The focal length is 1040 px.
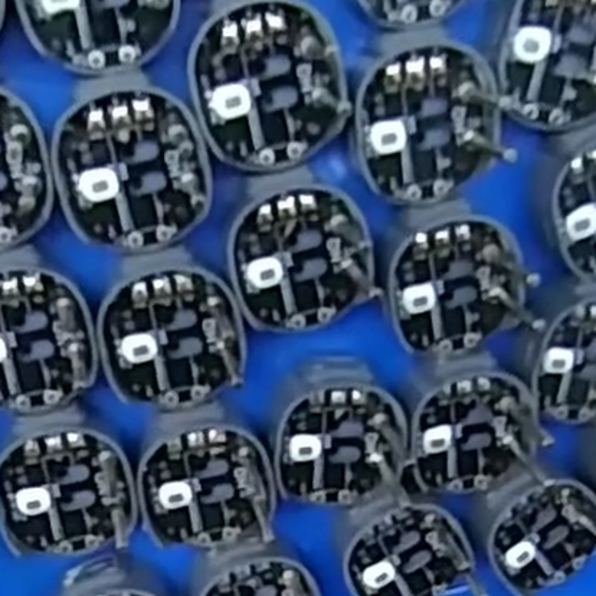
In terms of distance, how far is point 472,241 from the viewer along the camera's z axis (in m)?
0.192

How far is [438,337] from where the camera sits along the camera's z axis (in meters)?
0.196

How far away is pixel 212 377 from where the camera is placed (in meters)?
0.191

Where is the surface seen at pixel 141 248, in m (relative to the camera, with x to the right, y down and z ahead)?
(-0.027, -0.008, 0.183)

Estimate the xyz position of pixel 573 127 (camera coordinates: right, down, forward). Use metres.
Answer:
(0.049, -0.030, 0.190)

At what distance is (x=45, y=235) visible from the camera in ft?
0.587

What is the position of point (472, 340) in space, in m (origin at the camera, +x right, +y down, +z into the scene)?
(0.033, 0.008, 0.198)

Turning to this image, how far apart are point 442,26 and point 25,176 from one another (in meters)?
0.075

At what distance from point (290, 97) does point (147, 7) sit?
2.7 centimetres

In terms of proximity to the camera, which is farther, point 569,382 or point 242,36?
point 569,382

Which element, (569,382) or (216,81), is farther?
(569,382)

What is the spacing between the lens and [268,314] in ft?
0.621

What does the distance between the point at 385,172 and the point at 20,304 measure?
0.068 metres

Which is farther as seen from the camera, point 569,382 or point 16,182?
point 569,382

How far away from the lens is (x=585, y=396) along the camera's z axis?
20.5cm

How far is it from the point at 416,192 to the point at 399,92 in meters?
0.017

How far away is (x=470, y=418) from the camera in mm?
203

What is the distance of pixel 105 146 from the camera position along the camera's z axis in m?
0.178

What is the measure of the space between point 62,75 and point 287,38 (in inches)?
1.47

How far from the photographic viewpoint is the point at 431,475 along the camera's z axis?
203 millimetres

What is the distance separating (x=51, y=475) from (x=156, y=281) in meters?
0.041
